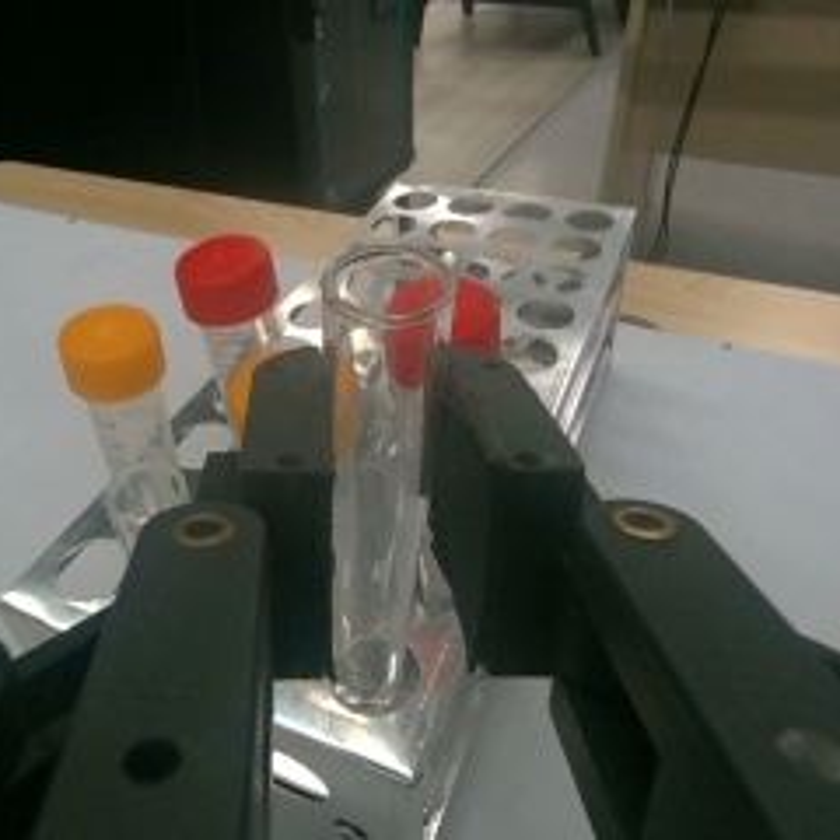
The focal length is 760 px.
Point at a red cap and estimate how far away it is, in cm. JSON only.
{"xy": [225, 267], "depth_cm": 15.7}
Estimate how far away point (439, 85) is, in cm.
290.9
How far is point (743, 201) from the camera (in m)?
2.022
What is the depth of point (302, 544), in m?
0.079
